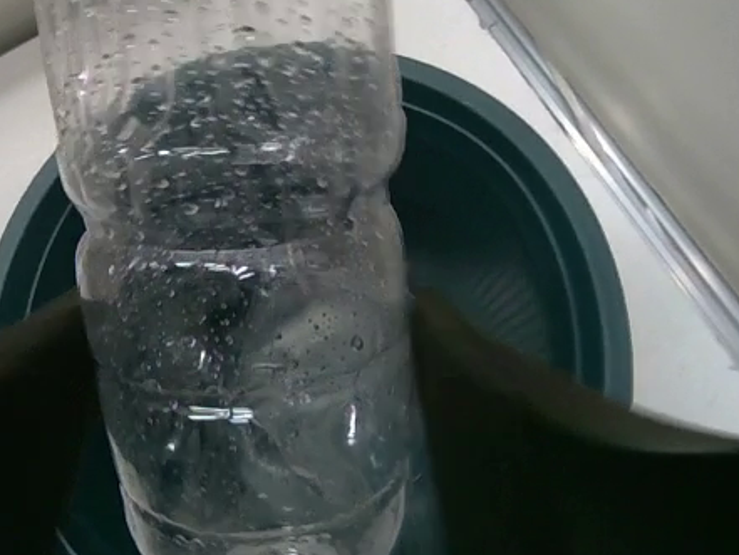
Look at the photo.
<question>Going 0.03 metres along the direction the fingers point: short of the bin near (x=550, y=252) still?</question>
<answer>yes</answer>
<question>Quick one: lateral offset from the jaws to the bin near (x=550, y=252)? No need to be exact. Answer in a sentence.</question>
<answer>My estimate is 0.10 metres right.</answer>
